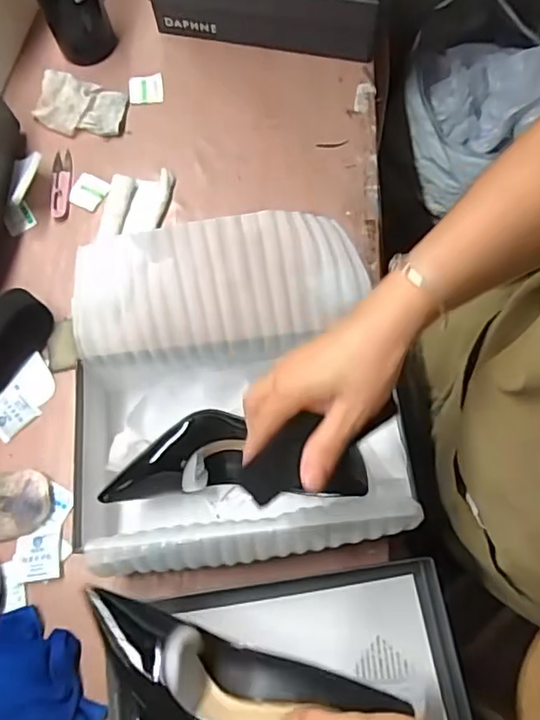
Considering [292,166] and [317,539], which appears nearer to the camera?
[317,539]

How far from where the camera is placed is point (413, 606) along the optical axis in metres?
0.554

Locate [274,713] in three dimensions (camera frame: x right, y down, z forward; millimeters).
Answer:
(3, 253, 433)

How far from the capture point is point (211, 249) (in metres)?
0.507

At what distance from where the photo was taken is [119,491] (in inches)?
21.07

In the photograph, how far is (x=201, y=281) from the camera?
0.520 metres

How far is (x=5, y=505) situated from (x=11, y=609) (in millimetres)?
97

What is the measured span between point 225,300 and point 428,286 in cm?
21.6

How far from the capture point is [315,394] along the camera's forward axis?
372mm

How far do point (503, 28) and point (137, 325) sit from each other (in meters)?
0.777

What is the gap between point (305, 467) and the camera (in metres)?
0.375

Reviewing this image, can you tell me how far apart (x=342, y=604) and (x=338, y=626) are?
2.0cm

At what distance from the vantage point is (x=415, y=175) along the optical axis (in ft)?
2.905

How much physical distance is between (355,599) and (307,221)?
35.6 cm

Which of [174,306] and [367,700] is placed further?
[174,306]

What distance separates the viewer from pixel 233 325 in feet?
1.761

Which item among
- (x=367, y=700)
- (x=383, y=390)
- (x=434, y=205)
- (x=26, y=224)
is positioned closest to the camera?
(x=383, y=390)

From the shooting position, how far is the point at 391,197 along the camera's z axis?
0.891 m

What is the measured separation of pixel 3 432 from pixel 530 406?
1.692 feet

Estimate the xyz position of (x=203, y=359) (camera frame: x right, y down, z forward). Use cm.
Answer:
(-6.5, -0.3, 55.9)

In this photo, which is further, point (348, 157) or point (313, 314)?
point (348, 157)

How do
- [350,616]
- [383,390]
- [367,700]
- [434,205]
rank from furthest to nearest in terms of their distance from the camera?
[434,205] → [350,616] → [367,700] → [383,390]

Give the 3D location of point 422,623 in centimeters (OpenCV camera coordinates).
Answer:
(13.8, 23.8, 54.8)
